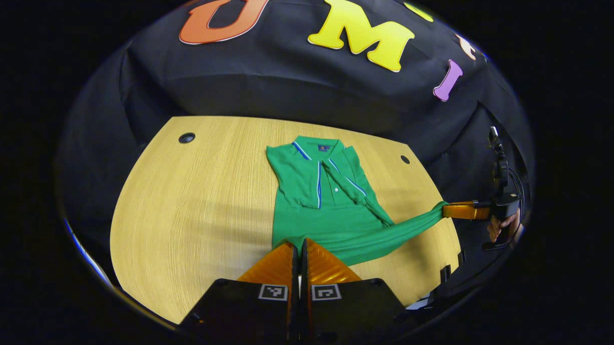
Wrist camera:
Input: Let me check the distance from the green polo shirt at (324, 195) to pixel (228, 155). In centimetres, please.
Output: About 26 centimetres.
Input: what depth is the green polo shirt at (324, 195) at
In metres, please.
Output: About 0.35 metres.
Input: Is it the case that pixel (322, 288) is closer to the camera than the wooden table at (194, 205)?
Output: Yes.
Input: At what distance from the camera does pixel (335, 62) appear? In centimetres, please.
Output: About 38 centimetres.
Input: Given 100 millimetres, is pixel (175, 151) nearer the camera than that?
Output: No.
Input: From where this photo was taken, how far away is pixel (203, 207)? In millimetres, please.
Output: About 257 millimetres.
